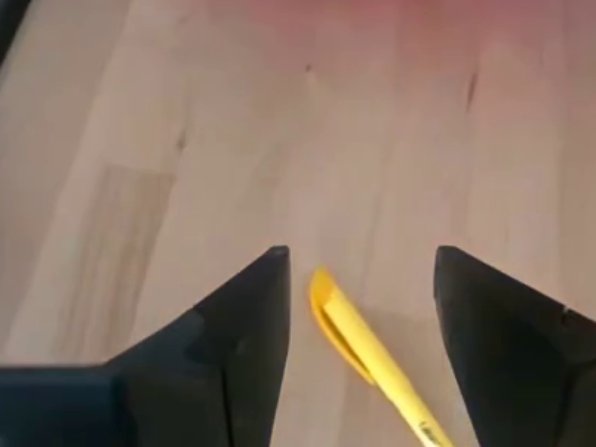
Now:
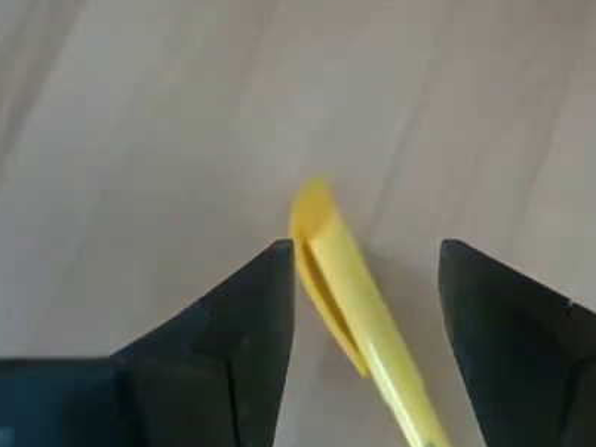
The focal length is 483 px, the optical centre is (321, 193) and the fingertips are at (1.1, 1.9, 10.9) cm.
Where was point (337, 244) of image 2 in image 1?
[341, 306]
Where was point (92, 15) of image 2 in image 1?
[178, 196]
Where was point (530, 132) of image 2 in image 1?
[452, 215]
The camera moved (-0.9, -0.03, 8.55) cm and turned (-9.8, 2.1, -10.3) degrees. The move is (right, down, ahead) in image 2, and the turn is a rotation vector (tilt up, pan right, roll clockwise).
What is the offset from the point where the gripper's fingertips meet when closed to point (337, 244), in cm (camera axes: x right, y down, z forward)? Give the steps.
In image 1: (341, 306)
Lens distortion: small
Without the rotation = (341, 306) rotated by (9.8, -2.1, 10.3) degrees = (310, 222)
Disparity in x = 310 − 337 = -27 px
Pixels from centre = 310 − 321 = -11 px
Depth = (focal length × move right − pixels from centre × move ahead) / disparity = (483 × (-0.9) − (-11) × 8.55) / (-27) = (-434.7 − (-94.05)) / (-27) = -340.65 / (-27) = 12.6 cm
Right of the camera = (x − centre x) × depth / focal length = (337 − 321) × 12.6 / 483 = 0.4 cm
Down from the camera = (y − centre y) × depth / focal length = (244 − 193) × 12.6 / 483 = 1.3 cm
Offset = (right, down, depth) − fingertips = (0.4, 1.3, 12.6) − (1.1, 1.9, 10.9) = (-0.7, -0.6, 1.7) cm
Would closing now pinch that exact spot? no
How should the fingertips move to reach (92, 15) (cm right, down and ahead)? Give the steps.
In image 1: (178, 196)
Lens distortion: small
Without the rotation = (178, 196) rotated by (9.8, -2.1, 10.3) degrees = (165, 84)
Disparity in x = 165 − 92 = 73 px
Pixels from centre = 165 − 321 = -156 px
Depth = (focal length × move right − pixels from centre × move ahead) / disparity = (483 × (-0.9) − (-156) × 8.55) / 73 = (-434.7 − (-1333.8)) / 73 = 899.1 / 73 = 12.3 cm
Right of the camera = (x − centre x) × depth / focal length = (92 − 321) × 12.3 / 483 = -5.8 cm
Down from the camera = (y − centre y) × depth / focal length = (15 − 193) × 12.3 / 483 = -4.5 cm
Offset = (right, down, depth) − fingertips = (-5.8, -4.5, 12.3) − (1.1, 1.9, 10.9) = (-6.9, -6.4, 1.4) cm
Would closing now pinch that exact spot? no
